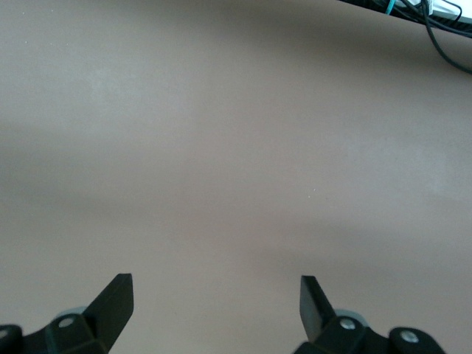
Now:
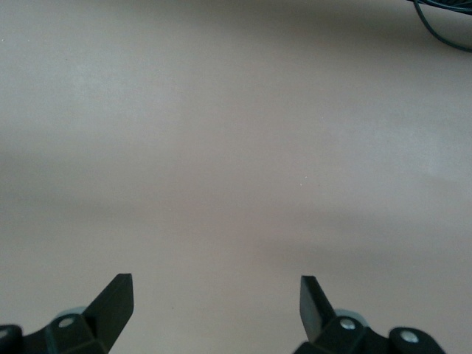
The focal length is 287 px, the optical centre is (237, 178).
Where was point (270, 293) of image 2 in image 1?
[273, 303]
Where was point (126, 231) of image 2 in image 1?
[134, 234]
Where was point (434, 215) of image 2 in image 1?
[438, 233]
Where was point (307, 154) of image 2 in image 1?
[317, 167]
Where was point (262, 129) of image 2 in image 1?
[273, 140]
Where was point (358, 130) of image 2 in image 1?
[367, 146]
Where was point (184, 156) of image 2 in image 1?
[195, 163]
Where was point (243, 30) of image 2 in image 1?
[260, 44]
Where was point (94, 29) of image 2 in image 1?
[115, 35]
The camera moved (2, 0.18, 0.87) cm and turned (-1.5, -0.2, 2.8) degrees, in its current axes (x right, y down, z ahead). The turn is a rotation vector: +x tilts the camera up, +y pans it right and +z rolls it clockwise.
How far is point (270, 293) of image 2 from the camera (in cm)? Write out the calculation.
Match in image 1: (273, 303)
Lens distortion: small
Without the rotation = (273, 303) rotated by (1.5, 0.2, -2.8) degrees = (279, 292)
Parallax in x = 279 - 270 = 9 px, too small to triangulate
Depth ≈ 55.8 cm
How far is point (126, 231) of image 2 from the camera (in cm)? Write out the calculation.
Match in image 1: (134, 234)
Lens distortion: small
Without the rotation = (134, 234) rotated by (1.5, 0.2, -2.8) degrees = (138, 231)
Parallax in x = 138 - 126 = 12 px
Pixels from centre = 138 - 237 = -99 px
Depth = (focal length * move right - pixels from centre * move ahead) / parallax = (287 * 2 - (-99) * 0.87) / 12 = (574 - (-86.13)) / 12 = 660.13 / 12 = 55.0 cm
